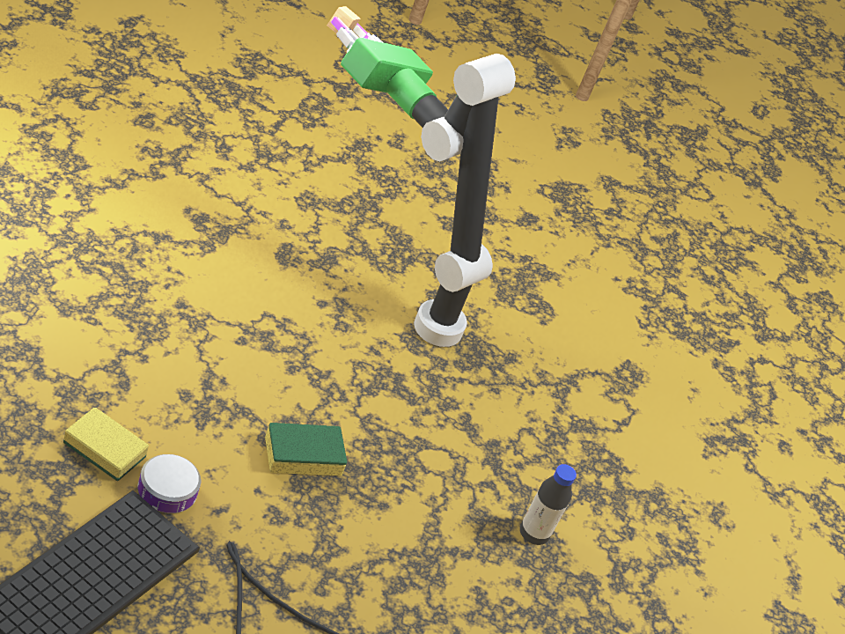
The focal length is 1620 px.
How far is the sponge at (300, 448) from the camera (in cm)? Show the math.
True span ≈ 11.6 cm
Opposite edges: (267, 447), (344, 450)
Span in the image = sqrt((344 - 267)^2 + (450 - 447)^2) = 77 px
Depth = focal length * true span / span in the image = 1620 * 11.6 / 77 = 244.1 cm
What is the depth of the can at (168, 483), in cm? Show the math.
True span ≈ 8.4 cm
Opposite edges: (140, 475), (198, 492)
Span in the image = sqrt((198 - 140)^2 + (492 - 475)^2) = 60 px
Depth = focal length * true span / span in the image = 1620 * 8.4 / 60 = 226.8 cm
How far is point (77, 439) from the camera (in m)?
2.28
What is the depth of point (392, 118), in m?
3.08
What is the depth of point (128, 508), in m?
2.23
